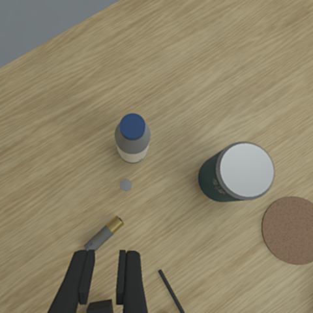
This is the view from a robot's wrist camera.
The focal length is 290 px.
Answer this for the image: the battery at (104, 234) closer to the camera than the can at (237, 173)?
no
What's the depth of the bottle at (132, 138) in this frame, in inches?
I'd say 13.1 in.
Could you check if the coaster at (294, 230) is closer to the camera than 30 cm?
no
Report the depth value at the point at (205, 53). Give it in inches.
Roughly 20.0 in.
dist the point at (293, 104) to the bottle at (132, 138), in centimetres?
Straight line: 31.7 cm.
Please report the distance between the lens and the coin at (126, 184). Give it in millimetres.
It's about 453 mm away.
